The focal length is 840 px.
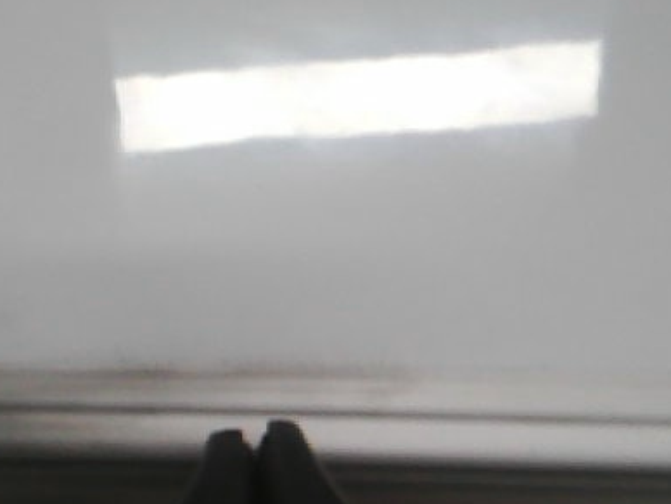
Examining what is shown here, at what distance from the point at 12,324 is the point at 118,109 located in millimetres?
58

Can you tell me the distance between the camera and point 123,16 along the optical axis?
0.695 ft

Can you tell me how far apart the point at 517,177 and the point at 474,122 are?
0.02 m

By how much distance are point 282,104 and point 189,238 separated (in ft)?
0.13

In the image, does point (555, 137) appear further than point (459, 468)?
Yes

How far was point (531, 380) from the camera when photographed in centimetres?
19.6

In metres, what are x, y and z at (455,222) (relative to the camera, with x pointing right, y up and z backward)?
(0.028, 0.007, -0.206)

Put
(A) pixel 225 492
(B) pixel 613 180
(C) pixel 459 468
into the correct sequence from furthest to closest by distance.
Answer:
(B) pixel 613 180 > (C) pixel 459 468 > (A) pixel 225 492

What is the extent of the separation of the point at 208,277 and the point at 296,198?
29 millimetres

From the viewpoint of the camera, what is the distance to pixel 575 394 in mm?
194

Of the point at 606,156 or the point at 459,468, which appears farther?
the point at 606,156

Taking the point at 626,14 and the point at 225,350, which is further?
the point at 626,14

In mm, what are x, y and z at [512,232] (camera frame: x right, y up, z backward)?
(42, 4, -206)

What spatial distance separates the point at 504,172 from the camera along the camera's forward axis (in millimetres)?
209

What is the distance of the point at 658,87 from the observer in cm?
21.4

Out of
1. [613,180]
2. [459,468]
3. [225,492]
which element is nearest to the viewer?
[225,492]

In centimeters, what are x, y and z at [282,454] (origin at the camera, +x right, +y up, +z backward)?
(-0.6, -2.5, -10.3)

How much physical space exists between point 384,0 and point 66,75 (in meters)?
0.08

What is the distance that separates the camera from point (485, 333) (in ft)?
0.66

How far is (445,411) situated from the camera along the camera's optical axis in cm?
18.8

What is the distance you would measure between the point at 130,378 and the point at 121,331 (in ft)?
0.04

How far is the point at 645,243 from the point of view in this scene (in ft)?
0.68

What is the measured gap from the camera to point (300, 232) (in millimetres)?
203
